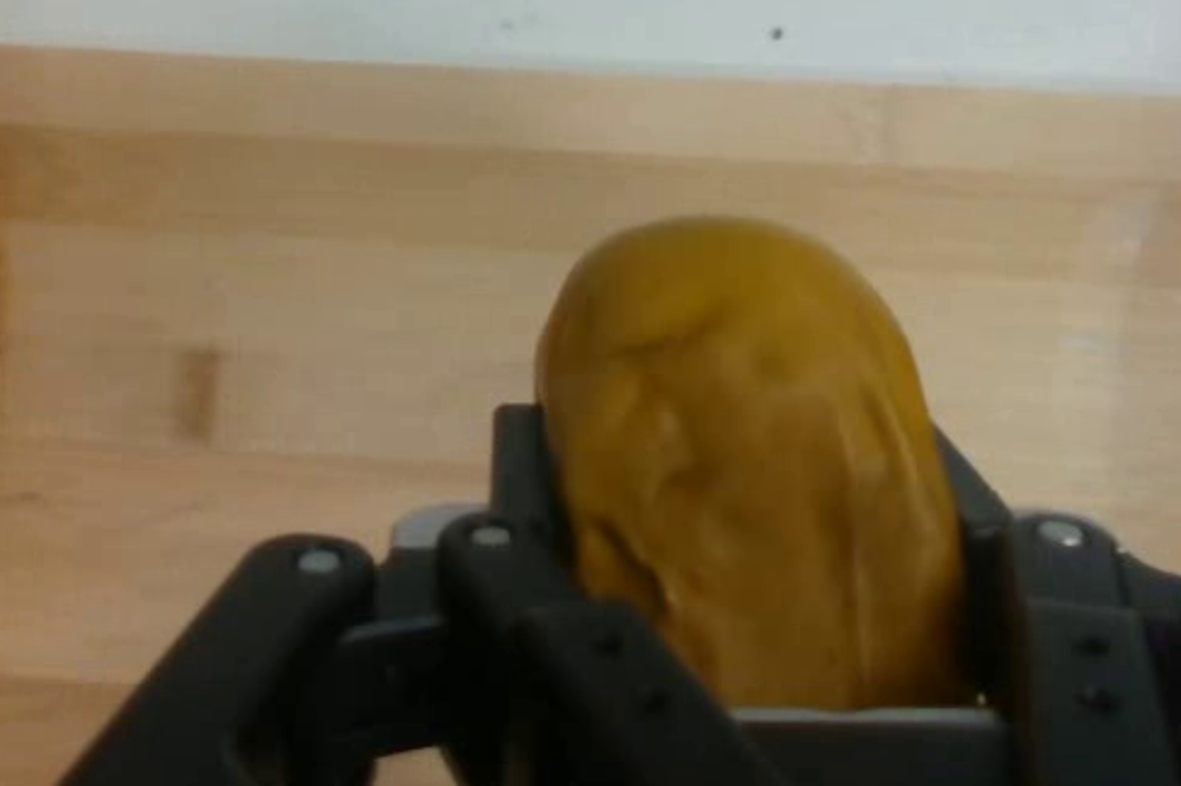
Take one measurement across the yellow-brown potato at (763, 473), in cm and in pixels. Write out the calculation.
Real size ≈ 3.8 cm
Edges: (569, 519), (935, 434)
Size in the image = √((935 − 569)² + (519 − 434)²) = 376 px
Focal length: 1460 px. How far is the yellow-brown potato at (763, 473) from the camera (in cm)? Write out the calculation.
Distance = focal length × real size ÷ size in the image = 1460 × 3.8 ÷ 376 = 14.8 cm
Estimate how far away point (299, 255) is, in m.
0.319
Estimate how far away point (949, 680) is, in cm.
13.8
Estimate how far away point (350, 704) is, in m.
0.129
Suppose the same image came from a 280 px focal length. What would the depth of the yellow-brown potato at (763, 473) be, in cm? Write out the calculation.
Distance = focal length × real size ÷ size in the image = 280 × 3.8 ÷ 376 = 2.8 cm
